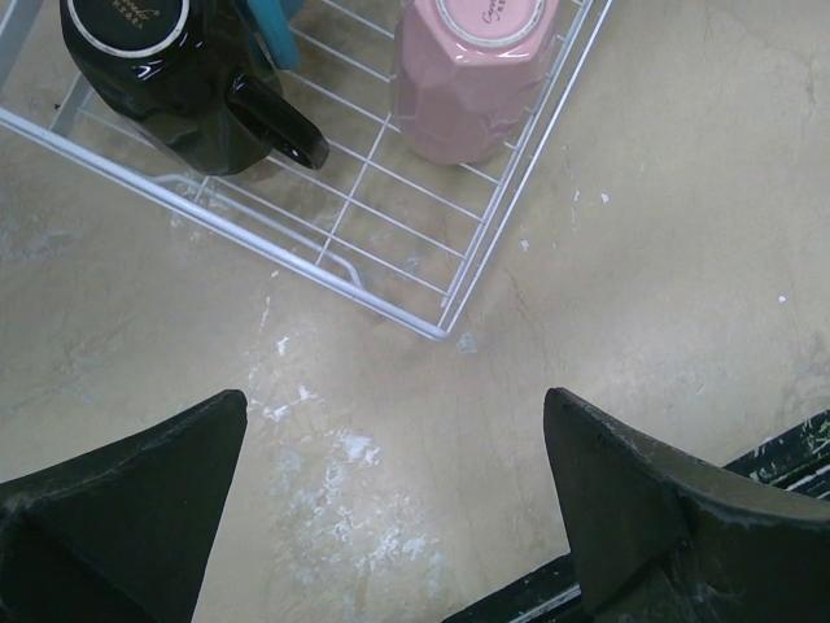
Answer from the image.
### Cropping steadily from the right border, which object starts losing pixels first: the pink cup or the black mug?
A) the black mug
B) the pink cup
B) the pink cup

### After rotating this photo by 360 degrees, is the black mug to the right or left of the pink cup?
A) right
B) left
B) left

